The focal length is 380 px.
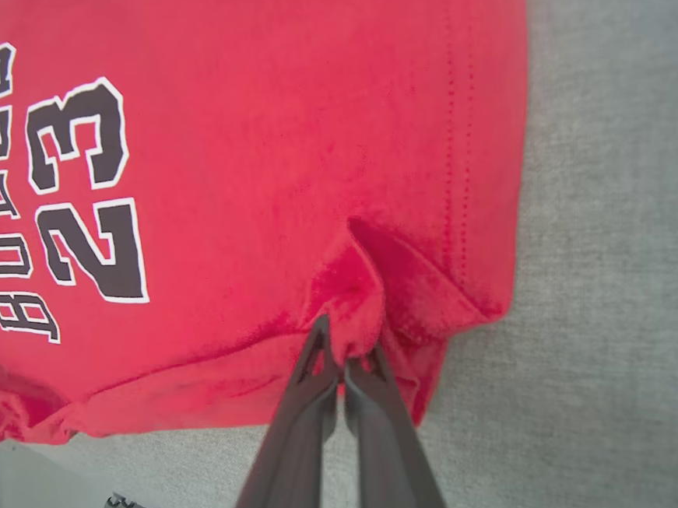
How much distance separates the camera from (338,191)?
11.3cm

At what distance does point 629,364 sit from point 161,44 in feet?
0.550

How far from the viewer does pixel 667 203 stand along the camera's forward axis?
82 millimetres

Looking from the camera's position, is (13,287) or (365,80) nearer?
(365,80)

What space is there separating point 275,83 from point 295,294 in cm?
6.4

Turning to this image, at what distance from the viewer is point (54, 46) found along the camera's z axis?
163mm

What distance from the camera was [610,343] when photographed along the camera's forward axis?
88 mm

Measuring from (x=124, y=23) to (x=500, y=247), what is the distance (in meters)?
0.151

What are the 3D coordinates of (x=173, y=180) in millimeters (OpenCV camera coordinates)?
(-60, -26, 140)

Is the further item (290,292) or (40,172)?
(40,172)

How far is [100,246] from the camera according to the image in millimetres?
164

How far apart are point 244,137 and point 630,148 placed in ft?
0.336

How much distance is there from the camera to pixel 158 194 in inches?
5.68

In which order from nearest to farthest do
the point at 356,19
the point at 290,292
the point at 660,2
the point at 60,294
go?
the point at 660,2 → the point at 356,19 → the point at 290,292 → the point at 60,294

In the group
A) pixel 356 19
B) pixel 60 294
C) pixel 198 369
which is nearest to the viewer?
pixel 356 19

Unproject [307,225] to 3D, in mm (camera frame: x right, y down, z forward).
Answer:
(-10, -8, 119)

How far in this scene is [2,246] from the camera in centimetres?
20.2

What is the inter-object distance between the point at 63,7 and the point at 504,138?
0.182 meters

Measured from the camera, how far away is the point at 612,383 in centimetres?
8.8

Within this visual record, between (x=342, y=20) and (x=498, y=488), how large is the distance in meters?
0.134

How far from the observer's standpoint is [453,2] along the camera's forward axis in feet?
0.307

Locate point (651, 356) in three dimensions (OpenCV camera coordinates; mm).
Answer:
(71, 23, 84)
